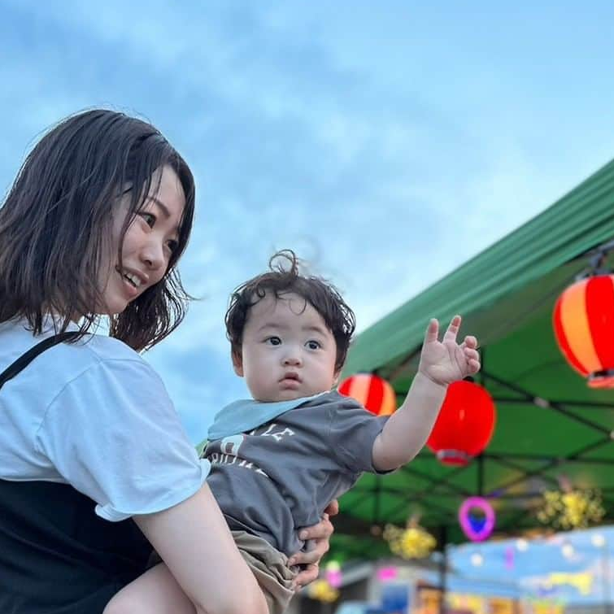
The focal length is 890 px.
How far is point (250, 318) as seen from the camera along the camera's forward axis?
1.58m

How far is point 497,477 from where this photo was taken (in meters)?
8.45

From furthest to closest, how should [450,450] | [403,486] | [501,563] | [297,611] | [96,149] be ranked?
1. [297,611]
2. [501,563]
3. [403,486]
4. [450,450]
5. [96,149]

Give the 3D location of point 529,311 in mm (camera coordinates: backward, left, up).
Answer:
(-4358, -1097, -24)

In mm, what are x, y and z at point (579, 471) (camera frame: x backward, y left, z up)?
(-8039, -2495, -1504)

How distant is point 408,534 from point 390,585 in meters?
8.85

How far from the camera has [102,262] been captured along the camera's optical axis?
112 cm

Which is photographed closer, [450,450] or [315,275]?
[315,275]

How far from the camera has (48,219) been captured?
1.11 metres

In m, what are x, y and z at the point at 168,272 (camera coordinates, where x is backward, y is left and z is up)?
(-1.35, 0.21, 0.05)

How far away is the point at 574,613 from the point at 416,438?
85.7ft

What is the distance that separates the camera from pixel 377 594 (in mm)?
26736

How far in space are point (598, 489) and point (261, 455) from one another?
27.0 feet

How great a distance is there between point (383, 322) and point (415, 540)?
6.67 meters

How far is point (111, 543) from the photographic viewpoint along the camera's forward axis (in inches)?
38.4

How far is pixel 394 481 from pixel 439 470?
1.58ft

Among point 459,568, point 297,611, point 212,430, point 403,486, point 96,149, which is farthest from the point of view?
point 297,611

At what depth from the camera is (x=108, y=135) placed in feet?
3.85

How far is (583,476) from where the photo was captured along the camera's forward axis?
322 inches

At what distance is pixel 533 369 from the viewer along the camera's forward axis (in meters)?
5.80

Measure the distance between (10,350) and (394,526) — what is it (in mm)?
10155

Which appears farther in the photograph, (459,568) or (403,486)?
(459,568)

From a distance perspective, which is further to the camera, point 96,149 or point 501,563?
point 501,563
